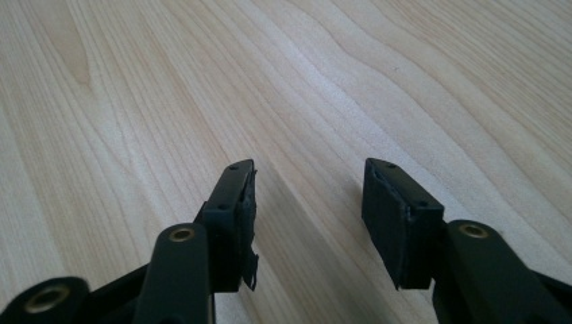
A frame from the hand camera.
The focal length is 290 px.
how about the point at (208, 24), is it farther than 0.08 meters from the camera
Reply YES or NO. YES.
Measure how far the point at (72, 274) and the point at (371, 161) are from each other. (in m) roughly 0.117 meters
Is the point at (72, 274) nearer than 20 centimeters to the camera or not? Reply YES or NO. YES.
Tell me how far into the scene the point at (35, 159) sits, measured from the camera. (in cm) The camera is 12.7 centimeters from the point at (35, 159).
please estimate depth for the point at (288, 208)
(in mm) The depth is 112 millimeters.
